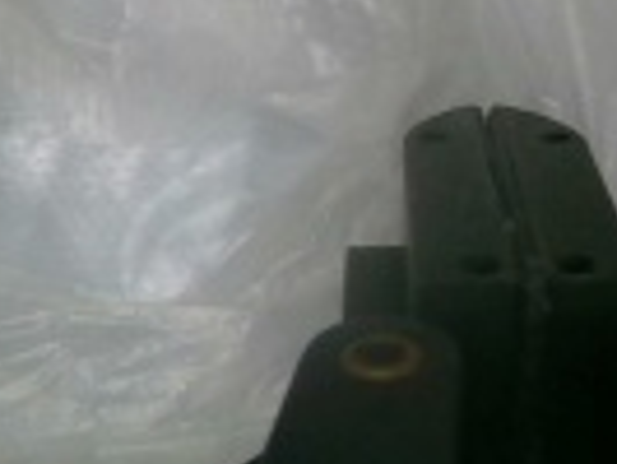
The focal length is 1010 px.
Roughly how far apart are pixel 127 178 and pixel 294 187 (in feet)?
0.06

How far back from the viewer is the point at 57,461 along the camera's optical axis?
100mm

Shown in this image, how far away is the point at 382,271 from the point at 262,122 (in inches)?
1.09

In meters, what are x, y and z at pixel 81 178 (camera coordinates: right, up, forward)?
(-0.023, 0.006, 0.106)

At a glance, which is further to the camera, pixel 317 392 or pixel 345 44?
pixel 345 44

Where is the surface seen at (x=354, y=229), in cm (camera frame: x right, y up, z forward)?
(0.5, 0.0, 11.0)

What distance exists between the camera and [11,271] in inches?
4.08

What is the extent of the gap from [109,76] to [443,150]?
37mm

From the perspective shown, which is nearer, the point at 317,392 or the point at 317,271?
the point at 317,392

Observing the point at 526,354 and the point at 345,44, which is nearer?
the point at 526,354

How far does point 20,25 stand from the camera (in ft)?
0.36

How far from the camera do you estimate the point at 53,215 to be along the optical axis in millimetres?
105

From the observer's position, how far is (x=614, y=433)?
7.6cm

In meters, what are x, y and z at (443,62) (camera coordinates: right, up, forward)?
(0.016, 0.020, 0.114)

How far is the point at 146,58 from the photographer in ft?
0.36

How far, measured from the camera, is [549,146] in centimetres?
9.9

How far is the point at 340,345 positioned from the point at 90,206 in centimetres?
4.0

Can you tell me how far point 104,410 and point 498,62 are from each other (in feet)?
0.19

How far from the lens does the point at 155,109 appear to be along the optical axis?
10.9cm

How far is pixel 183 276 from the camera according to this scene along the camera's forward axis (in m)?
0.11
